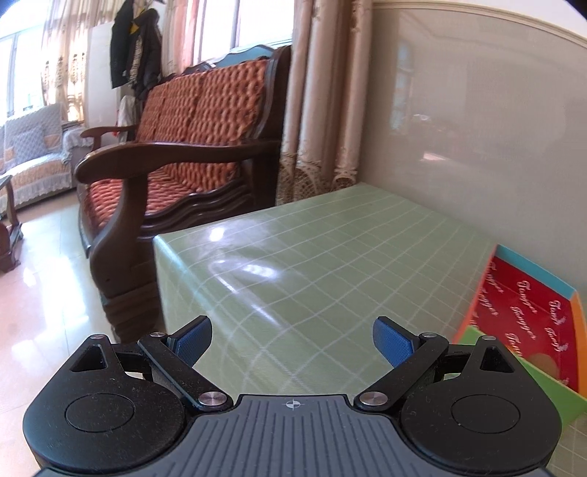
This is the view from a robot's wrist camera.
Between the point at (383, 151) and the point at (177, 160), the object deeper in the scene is the point at (383, 151).
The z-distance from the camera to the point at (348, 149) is 67.0 cm.
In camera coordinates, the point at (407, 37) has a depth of 48.8 cm.
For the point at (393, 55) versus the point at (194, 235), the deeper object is the point at (393, 55).
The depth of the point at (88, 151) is 158.1 cm.
